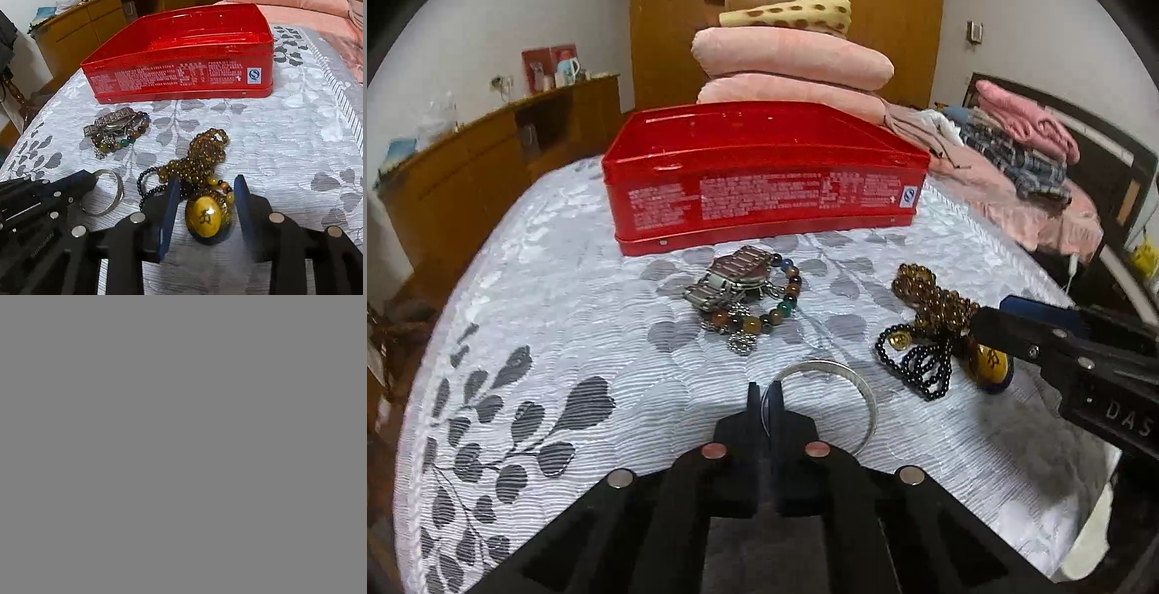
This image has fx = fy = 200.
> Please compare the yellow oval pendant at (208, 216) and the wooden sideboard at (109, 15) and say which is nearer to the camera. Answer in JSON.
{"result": "yellow oval pendant"}
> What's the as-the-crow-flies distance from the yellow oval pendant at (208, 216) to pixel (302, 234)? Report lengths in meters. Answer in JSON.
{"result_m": 0.067}
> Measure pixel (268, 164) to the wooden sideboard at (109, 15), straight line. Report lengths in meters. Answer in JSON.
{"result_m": 1.887}
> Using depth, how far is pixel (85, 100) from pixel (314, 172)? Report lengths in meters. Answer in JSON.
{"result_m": 0.326}
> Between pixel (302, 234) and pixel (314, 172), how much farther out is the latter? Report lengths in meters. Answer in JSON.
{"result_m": 0.072}
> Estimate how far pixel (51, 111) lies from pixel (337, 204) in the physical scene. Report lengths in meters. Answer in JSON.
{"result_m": 0.425}
